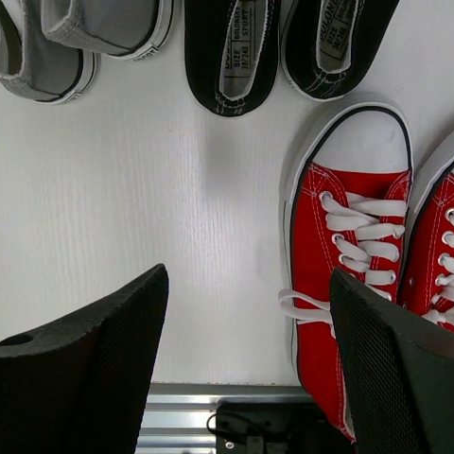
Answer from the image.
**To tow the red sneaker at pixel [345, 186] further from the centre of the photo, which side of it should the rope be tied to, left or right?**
right

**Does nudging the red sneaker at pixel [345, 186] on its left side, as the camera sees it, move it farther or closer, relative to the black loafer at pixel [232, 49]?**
farther

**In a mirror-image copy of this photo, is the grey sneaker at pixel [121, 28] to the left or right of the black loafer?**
right

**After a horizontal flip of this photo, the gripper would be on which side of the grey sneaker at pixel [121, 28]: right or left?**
left

